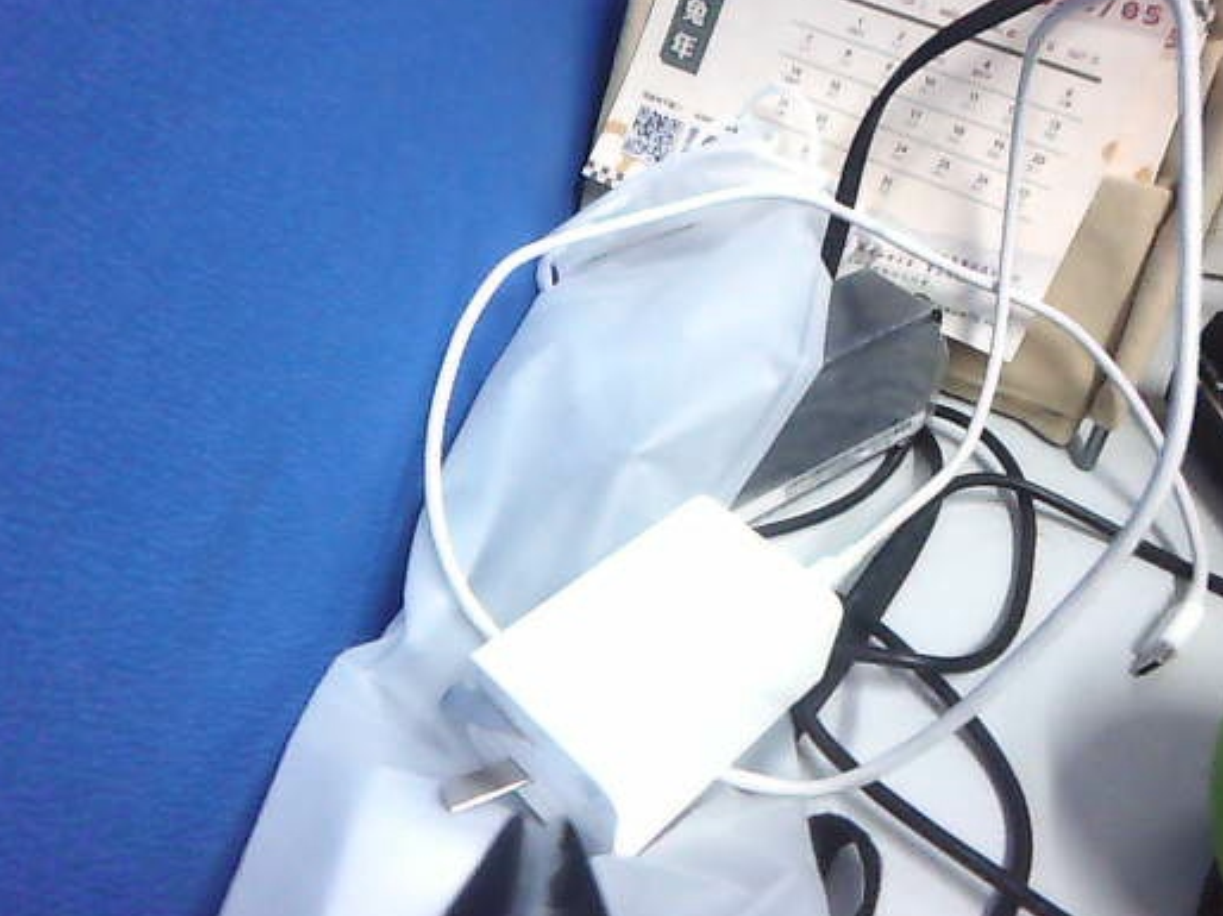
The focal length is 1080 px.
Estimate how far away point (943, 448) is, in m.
0.331
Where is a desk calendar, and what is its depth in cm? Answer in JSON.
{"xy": [986, 89], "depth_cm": 32.7}
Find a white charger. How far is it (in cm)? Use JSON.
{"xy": [650, 664], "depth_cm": 21.1}
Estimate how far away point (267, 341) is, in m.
0.195
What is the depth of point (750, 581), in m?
0.227
